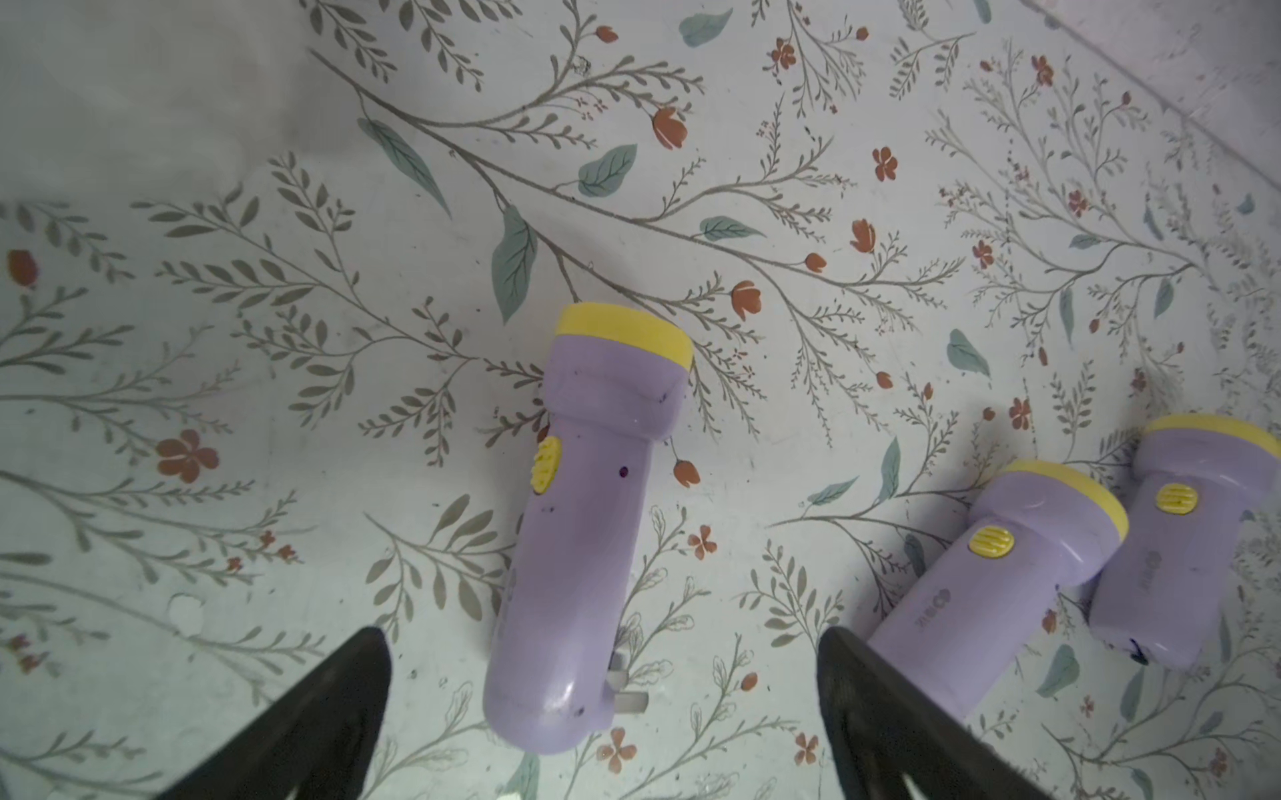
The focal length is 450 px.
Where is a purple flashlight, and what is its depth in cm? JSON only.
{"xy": [616, 376], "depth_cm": 12.8}
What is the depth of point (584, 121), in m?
0.17
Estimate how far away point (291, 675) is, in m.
0.13
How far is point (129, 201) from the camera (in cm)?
13.2
